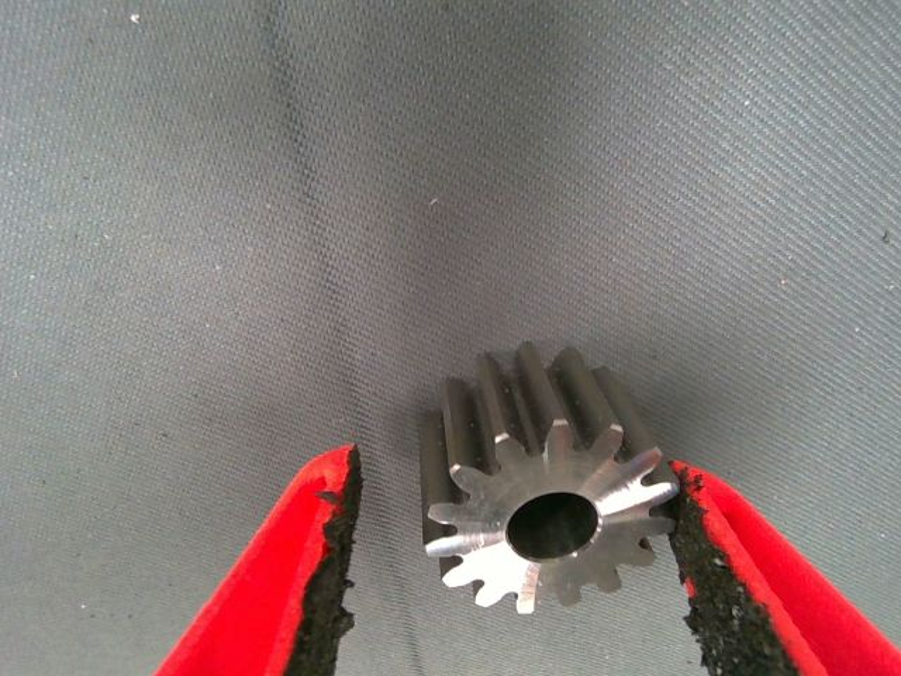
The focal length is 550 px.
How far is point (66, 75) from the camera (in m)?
0.074
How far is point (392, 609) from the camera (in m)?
0.132
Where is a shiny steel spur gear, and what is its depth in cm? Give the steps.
Position in the image: (545, 478)
Opposite edges: (425, 544), (640, 420)
Apparent size = sqrt((640 - 425)**2 + (544 - 420)**2) = 248 px
Real size ~ 3.8 cm
Distance from the camera = focal length * real size / apparent size = 550 * 3.8 / 248 = 8.4 cm
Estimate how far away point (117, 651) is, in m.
0.130
